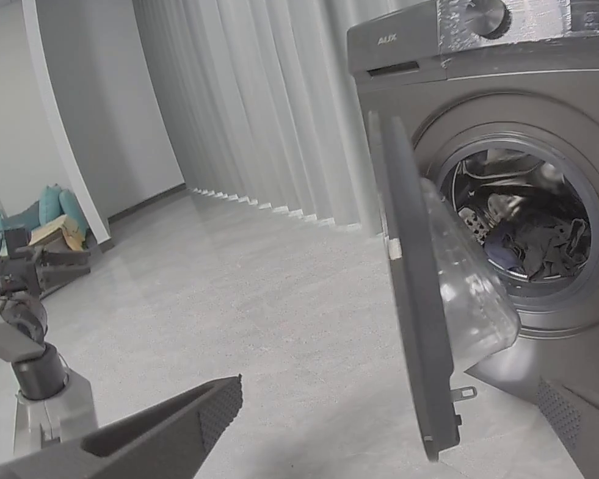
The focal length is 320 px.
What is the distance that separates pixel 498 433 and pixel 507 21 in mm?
801

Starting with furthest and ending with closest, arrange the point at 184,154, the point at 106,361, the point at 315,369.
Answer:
1. the point at 184,154
2. the point at 106,361
3. the point at 315,369

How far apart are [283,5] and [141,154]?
9.259ft

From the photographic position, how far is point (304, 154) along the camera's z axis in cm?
172.8

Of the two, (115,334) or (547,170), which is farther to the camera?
(115,334)

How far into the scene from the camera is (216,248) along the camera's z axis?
206.6 centimetres

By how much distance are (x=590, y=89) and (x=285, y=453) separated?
3.108ft

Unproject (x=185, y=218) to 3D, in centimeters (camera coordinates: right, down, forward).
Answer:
(-104.8, -18.7, 292.8)

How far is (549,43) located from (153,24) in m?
3.499

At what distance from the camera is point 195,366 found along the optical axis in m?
1.134

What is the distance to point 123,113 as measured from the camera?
3.297 metres

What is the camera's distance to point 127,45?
121.19 inches

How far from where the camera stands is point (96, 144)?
3210mm

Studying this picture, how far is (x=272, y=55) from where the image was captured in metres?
1.551

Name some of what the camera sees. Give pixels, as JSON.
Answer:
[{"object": "door", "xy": [413, 280]}]

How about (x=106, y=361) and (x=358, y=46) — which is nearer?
(x=358, y=46)

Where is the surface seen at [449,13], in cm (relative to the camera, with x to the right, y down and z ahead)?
(19.7, -32.6, 35.1)

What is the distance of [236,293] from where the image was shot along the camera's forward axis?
4.918 ft
